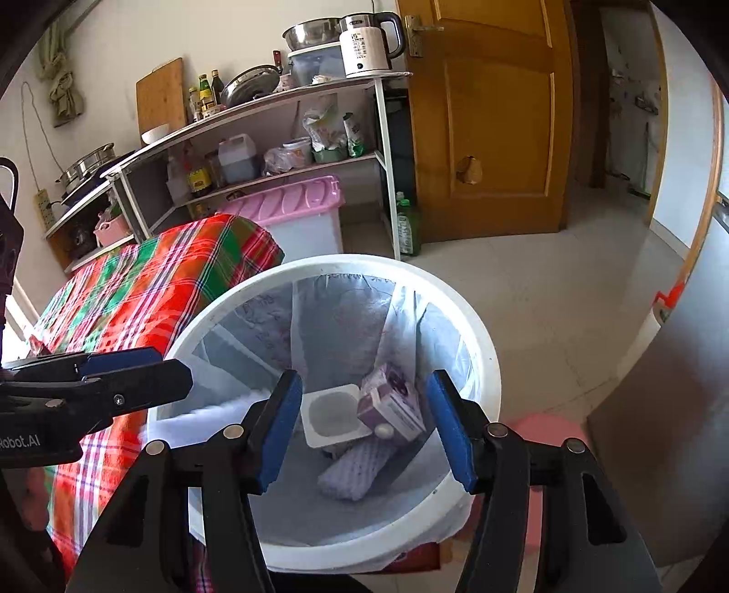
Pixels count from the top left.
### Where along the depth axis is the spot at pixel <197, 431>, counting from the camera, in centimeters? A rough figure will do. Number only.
13

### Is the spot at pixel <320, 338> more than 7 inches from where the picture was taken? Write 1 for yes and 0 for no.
1

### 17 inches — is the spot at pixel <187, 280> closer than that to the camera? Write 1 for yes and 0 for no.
1

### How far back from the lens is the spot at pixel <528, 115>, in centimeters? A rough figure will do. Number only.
79

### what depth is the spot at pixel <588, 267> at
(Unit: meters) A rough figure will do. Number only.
0.96

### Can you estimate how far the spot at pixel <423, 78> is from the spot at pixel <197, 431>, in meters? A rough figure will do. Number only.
1.11

